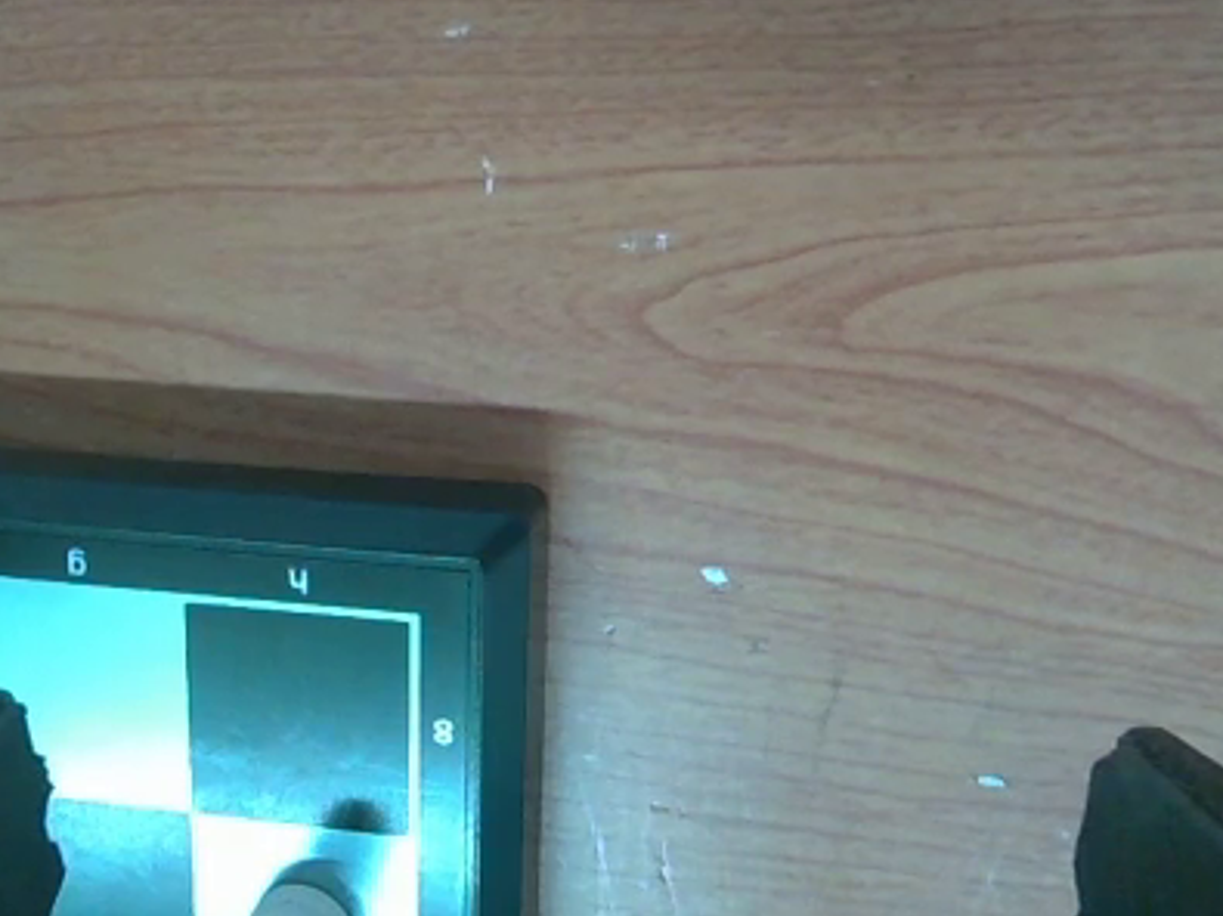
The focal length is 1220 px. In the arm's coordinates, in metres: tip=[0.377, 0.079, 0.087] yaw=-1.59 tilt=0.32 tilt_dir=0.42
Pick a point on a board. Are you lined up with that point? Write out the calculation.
Board: at (270, 676)
Where the gripper would land: (652, 509)
Error right in the picture ≈ -0.050 m
Error up in the picture ≈ -0.022 m
Picture right, in the arm's axes = (cos(yaw), sin(yaw)) = (cos(-1.59), sin(-1.59)) = (-0.019, -1.000)
Picture up, in the arm's axes = (-sin(yaw), cos(yaw)) = (1.000, -0.019)
Move = error right × picture right + error up × picture up = -0.050 × (-0.019, -1.000) + (-0.022) × (1.000, -0.019) = (-0.021, 0.050) m
Target = tip + move = (0.377, 0.079) + (-0.021, 0.050) = (0.356, 0.129) m
Distance to move = √((-0.021)² + 0.050²) = 0.054 m
Lined up (within 0.02 m)? 0.054 ≥ 0.02, so no
